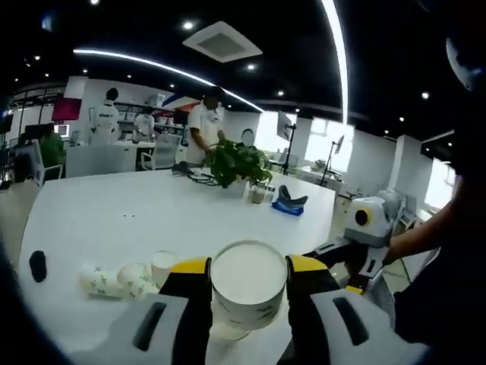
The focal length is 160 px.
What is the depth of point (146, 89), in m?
3.950
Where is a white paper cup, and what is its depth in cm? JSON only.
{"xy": [248, 271], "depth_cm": 8.7}
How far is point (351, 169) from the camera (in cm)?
447.4
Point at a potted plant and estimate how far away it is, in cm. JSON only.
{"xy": [235, 163], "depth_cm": 81.0}
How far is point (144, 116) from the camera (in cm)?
323.1
